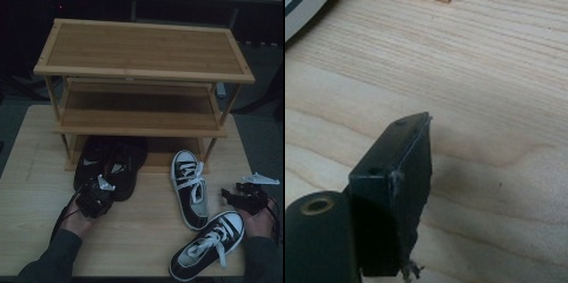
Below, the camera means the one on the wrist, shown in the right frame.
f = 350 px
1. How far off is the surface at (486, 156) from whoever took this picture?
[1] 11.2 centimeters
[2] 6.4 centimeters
[1]
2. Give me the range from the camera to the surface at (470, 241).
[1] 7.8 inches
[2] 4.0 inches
[2]
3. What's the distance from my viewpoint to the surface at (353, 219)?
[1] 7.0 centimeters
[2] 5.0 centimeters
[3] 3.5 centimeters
[1]
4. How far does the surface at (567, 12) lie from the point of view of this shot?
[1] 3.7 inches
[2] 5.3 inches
[2]
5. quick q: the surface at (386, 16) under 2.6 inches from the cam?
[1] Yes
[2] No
[2]
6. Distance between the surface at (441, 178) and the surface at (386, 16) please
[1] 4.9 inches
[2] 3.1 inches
[2]
